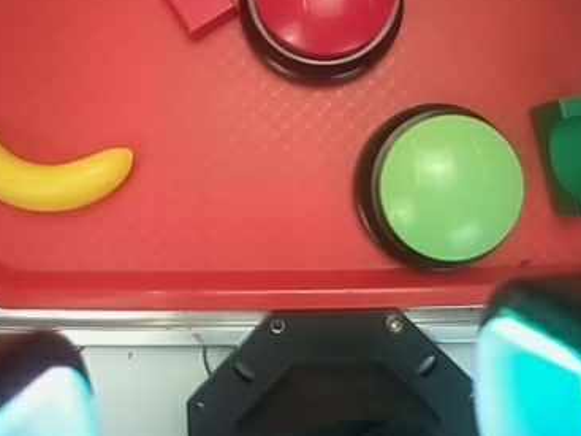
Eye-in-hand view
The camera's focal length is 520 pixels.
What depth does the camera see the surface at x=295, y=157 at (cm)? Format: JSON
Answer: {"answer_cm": 28.1}
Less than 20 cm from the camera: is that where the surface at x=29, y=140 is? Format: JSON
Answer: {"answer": false}
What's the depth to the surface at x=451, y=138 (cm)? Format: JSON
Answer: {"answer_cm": 24.9}
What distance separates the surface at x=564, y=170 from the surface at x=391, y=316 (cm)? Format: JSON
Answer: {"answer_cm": 12.1}
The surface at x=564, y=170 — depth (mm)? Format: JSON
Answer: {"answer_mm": 274}
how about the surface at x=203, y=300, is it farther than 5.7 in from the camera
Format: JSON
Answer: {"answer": true}
